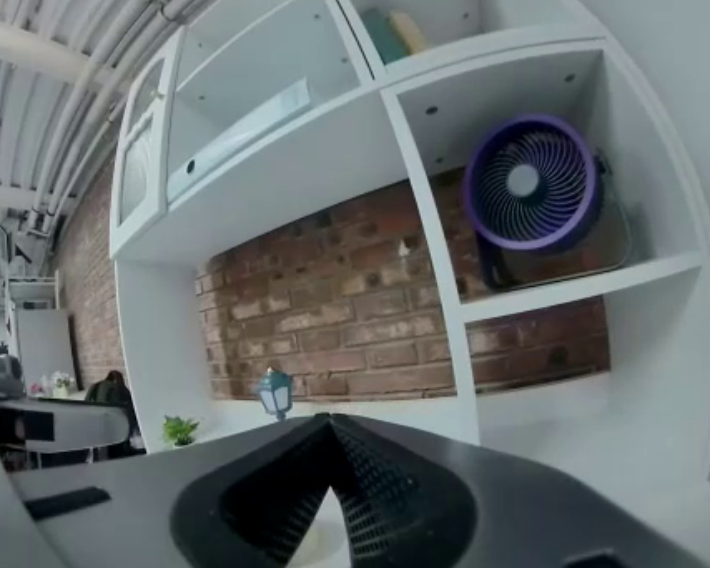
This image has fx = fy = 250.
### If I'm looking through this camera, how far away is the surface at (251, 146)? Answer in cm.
31.3 cm

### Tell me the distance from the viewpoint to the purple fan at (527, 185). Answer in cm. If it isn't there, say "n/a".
23.4 cm

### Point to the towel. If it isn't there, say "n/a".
n/a

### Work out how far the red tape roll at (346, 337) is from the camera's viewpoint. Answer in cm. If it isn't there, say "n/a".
n/a

